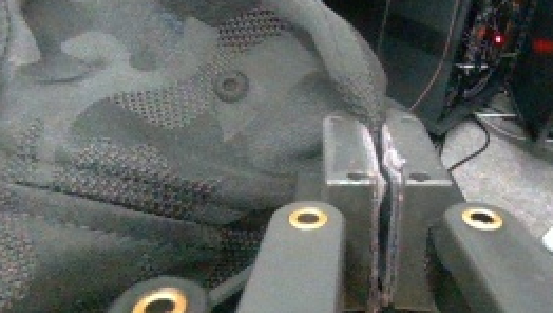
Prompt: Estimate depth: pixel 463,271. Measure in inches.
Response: roughly 2.5 inches

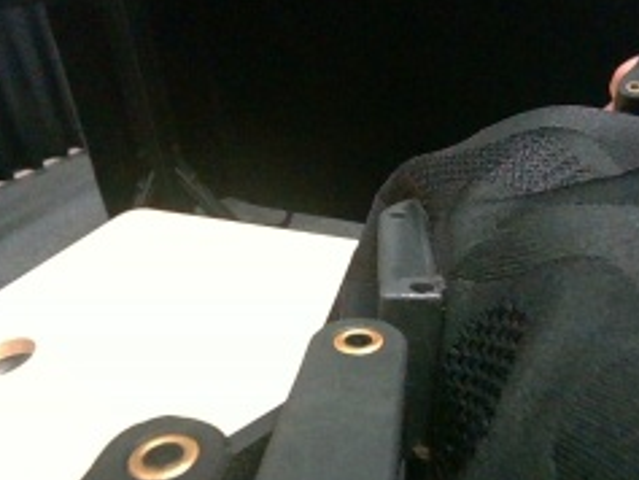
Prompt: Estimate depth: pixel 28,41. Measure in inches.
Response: roughly 92.2 inches

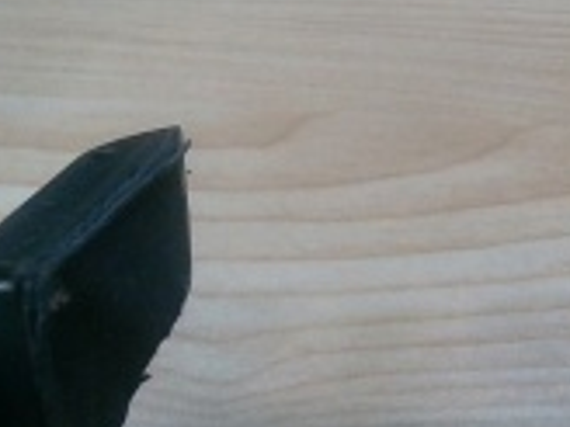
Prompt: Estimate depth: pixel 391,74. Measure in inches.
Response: roughly 7.9 inches

